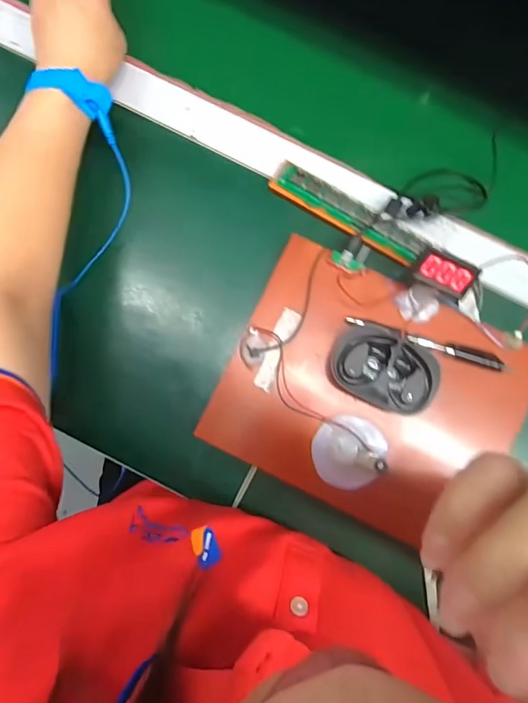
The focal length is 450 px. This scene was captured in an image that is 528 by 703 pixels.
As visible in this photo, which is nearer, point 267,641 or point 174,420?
point 267,641

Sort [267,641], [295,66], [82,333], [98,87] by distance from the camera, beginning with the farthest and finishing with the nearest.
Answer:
[295,66] > [82,333] > [98,87] > [267,641]

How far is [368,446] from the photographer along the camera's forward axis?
0.375 metres

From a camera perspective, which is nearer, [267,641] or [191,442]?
[267,641]

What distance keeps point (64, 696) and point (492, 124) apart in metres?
0.929

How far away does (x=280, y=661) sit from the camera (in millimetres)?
218

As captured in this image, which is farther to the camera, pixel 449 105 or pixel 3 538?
pixel 449 105

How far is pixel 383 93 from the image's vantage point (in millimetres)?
876

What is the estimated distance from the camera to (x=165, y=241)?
54.3 centimetres

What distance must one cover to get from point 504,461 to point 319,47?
973 millimetres

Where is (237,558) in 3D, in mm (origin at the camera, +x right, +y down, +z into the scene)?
(-18, 140, 303)

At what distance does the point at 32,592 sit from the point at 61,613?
0.016m

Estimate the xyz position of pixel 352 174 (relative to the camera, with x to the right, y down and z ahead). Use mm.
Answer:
(84, -168, 424)

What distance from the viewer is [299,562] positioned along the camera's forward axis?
0.331 meters

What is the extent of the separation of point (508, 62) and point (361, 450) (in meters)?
0.725

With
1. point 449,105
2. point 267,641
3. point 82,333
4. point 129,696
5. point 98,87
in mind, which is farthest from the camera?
point 449,105

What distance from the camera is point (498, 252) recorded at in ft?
1.297

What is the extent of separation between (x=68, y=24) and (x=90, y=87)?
0.068 metres

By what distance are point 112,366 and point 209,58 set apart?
800mm

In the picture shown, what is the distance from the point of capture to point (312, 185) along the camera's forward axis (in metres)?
0.404

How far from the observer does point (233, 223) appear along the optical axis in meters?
0.551

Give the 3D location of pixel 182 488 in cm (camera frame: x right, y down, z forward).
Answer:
(-7.3, 12.3, 40.2)

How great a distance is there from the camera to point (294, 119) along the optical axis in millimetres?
976
